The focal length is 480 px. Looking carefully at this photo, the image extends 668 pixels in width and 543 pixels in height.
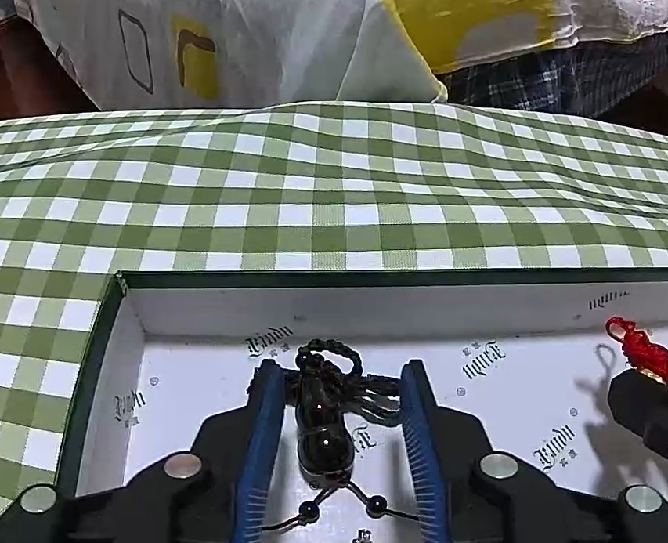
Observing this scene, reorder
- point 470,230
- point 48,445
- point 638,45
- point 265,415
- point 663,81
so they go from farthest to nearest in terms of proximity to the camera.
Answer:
point 663,81
point 638,45
point 470,230
point 48,445
point 265,415

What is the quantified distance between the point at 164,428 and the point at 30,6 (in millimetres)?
1431

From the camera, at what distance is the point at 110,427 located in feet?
0.44

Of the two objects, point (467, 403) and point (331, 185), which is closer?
point (467, 403)

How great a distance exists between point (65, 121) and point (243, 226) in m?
0.21

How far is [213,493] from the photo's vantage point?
76mm

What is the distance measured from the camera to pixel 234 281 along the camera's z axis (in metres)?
0.15

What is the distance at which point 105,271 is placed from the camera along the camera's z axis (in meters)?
0.19

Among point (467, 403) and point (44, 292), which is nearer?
point (467, 403)

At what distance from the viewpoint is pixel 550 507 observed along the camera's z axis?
67 millimetres

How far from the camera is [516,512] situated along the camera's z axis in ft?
0.22

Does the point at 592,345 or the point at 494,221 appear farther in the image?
the point at 494,221

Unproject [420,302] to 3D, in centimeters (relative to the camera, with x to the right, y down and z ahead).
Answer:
(2.9, 1.0, 15.8)

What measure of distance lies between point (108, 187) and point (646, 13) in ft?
2.61

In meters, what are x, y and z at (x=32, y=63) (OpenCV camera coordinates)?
(-1.109, -0.746, 1.394)

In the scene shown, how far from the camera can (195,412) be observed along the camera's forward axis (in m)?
0.15

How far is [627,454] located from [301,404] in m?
0.12

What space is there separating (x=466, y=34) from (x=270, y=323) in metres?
0.28

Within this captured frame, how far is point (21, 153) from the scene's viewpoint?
0.28 m

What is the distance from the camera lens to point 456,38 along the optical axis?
31.6 centimetres

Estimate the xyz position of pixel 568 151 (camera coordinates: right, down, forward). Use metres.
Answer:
(0.160, -0.081, 0.294)

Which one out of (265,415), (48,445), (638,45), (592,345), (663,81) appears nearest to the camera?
(265,415)

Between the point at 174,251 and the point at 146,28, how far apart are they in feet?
1.43
